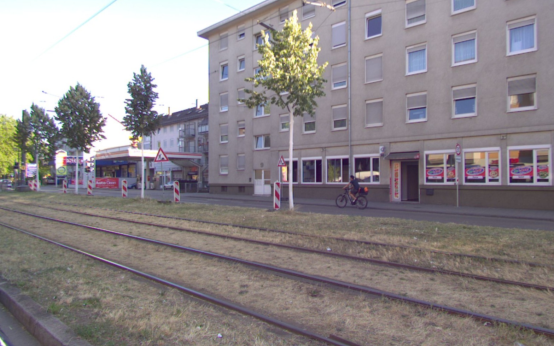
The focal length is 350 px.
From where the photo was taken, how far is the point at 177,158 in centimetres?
5127

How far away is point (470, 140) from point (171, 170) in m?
55.9

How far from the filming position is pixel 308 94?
12.3 meters

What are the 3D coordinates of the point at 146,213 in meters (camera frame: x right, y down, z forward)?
(-5.39, 1.64, 14.71)

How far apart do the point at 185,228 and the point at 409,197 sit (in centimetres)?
1717

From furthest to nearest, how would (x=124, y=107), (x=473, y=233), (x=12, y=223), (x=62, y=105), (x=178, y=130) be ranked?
(x=178, y=130)
(x=62, y=105)
(x=124, y=107)
(x=12, y=223)
(x=473, y=233)

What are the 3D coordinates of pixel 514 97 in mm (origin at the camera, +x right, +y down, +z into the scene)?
(12955, -3989, 18932)

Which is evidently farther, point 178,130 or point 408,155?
point 178,130

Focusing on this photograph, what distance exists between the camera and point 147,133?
19.7 meters

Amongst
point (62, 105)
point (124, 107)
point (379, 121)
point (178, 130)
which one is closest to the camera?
point (124, 107)

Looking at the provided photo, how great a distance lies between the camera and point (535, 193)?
53.2ft

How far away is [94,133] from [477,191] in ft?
89.6

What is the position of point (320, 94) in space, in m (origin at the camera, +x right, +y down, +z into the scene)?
(1.48, -2.60, 11.95)

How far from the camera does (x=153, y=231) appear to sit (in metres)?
9.78

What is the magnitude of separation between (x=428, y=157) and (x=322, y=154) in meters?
6.75

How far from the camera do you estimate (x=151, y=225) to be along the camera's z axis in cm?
1094

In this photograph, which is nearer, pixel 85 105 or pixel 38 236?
pixel 38 236

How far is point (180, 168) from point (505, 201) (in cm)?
5280

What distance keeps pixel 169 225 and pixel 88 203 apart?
12467 mm

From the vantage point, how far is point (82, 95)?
87.8ft

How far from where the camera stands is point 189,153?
61.7m

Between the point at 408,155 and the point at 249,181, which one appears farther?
the point at 249,181

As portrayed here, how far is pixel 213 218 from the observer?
12489 mm
